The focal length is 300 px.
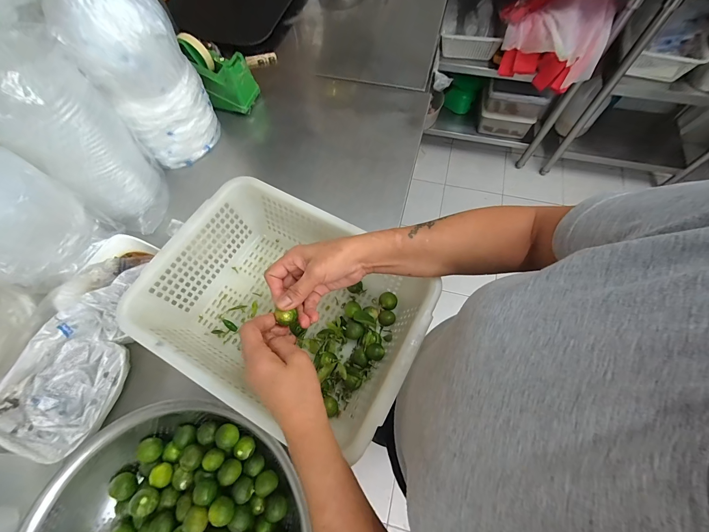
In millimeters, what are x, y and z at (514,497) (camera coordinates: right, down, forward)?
(90, 130, 168)

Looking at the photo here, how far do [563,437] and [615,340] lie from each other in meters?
0.064

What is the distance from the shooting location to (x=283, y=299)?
331 mm

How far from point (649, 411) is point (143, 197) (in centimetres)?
69.8

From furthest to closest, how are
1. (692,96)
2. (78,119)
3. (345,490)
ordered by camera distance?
(692,96) → (78,119) → (345,490)

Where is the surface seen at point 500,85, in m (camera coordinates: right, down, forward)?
(0.652, -0.805, 1.338)

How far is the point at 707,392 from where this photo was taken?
5.41 inches

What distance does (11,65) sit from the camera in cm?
33.1

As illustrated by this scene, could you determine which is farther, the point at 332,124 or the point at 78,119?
the point at 332,124

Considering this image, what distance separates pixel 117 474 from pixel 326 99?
0.757 m

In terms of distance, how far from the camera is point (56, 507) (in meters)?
0.328

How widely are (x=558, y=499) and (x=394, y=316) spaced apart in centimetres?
29.6

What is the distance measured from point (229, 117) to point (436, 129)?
128.5 cm

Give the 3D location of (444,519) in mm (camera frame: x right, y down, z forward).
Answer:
(56, 158, 187)

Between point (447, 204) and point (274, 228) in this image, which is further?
point (447, 204)

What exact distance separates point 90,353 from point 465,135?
5.875ft

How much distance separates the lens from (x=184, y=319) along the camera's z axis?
0.457 metres

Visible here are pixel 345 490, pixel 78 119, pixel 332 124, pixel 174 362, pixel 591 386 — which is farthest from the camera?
pixel 332 124

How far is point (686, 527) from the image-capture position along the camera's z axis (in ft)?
0.409

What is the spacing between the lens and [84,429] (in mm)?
375

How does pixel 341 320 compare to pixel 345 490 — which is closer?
pixel 345 490

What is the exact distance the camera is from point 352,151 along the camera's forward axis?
612 millimetres

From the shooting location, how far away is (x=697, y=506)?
12.4 centimetres
